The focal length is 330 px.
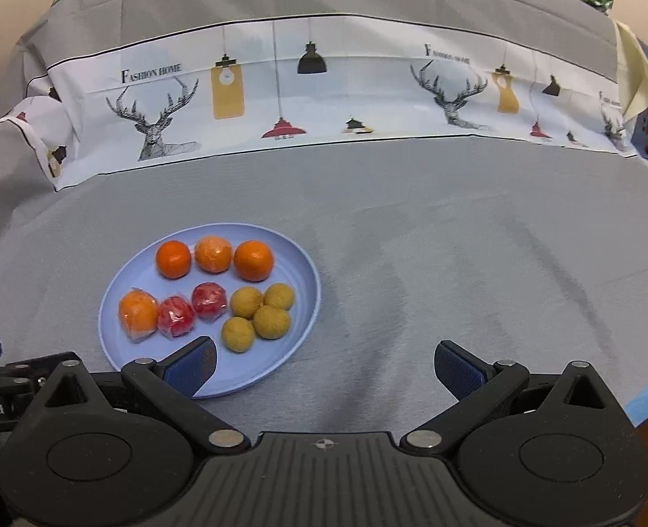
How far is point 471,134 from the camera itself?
0.596 metres

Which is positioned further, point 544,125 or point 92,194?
point 544,125

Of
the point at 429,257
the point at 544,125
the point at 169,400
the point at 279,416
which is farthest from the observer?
the point at 544,125

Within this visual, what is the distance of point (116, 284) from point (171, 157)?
331 millimetres

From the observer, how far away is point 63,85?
1.470ft

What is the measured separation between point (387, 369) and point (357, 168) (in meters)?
0.322

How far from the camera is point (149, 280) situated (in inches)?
11.93

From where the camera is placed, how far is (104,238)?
0.361m

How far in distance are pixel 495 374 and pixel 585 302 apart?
0.290m

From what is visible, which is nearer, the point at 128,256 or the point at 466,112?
the point at 128,256

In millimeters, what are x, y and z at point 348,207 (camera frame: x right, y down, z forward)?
(29, -66, 397)

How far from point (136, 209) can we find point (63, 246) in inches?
4.67

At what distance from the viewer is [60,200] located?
42.4cm

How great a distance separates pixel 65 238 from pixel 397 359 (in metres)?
0.440

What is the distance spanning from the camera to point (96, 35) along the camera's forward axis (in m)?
0.442

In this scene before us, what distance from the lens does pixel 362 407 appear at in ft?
0.698

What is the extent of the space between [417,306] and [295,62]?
0.522 metres

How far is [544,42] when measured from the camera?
563 mm

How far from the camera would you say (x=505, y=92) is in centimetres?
61.7

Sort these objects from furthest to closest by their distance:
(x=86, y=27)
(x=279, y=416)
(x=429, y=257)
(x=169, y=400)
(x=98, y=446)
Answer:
(x=86, y=27) → (x=429, y=257) → (x=279, y=416) → (x=169, y=400) → (x=98, y=446)

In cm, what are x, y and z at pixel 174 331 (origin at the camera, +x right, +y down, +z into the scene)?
(-12.0, 5.5, 24.8)

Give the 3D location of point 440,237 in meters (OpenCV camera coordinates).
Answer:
(0.127, -0.029, 0.352)

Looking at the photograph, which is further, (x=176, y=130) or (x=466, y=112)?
(x=466, y=112)
